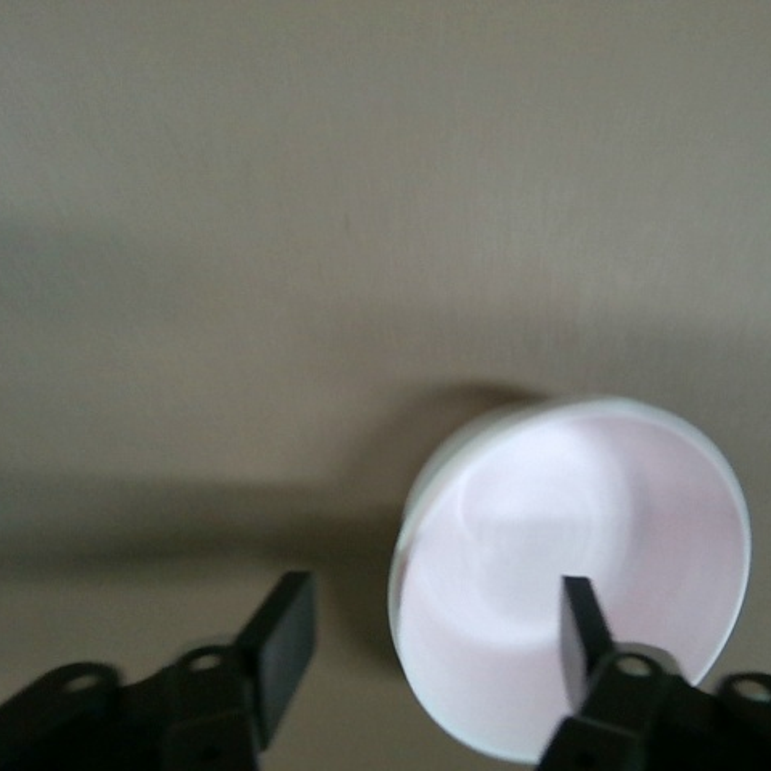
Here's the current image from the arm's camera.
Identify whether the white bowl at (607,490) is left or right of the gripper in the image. Right
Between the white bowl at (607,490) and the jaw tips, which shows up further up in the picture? The white bowl at (607,490)
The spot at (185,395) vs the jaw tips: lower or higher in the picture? Higher
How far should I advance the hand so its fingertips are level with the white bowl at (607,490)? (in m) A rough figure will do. 0.06 m
